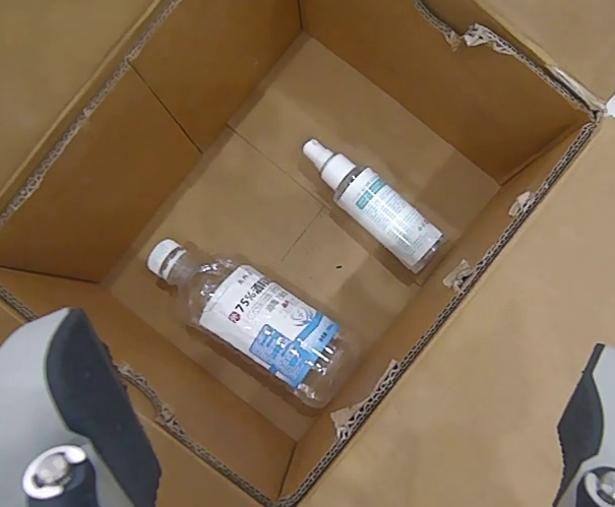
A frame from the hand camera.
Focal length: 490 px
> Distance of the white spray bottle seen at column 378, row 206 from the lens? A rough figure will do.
40 cm
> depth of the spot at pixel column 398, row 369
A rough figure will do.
27 cm
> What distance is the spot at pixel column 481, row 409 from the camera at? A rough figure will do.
23 cm
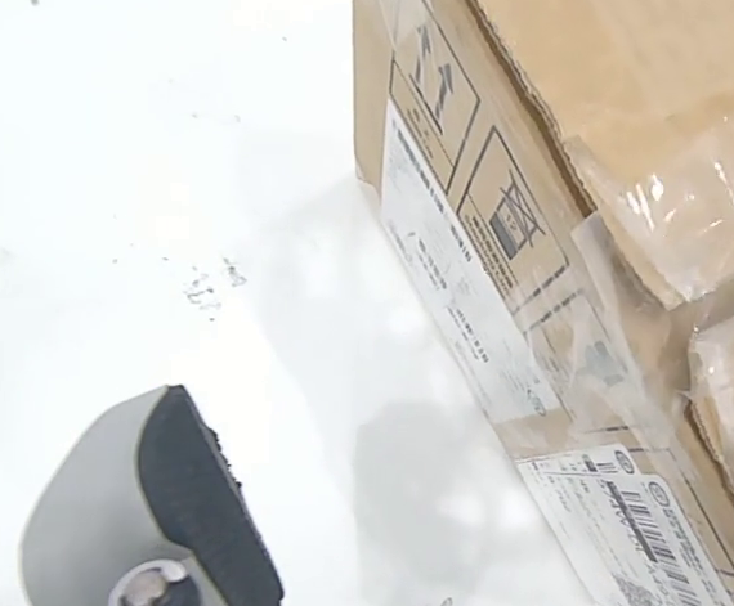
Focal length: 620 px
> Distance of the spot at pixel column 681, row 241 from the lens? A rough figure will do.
12 cm
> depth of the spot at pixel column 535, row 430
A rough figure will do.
21 cm
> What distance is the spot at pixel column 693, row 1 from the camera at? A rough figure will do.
13 cm
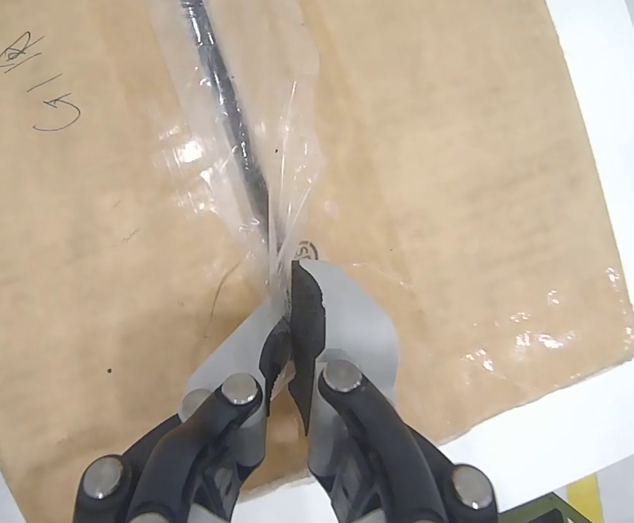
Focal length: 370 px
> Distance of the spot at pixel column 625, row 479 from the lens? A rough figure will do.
109 cm
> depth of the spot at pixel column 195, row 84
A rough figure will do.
13 cm
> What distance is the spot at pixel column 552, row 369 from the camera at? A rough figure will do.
15 cm
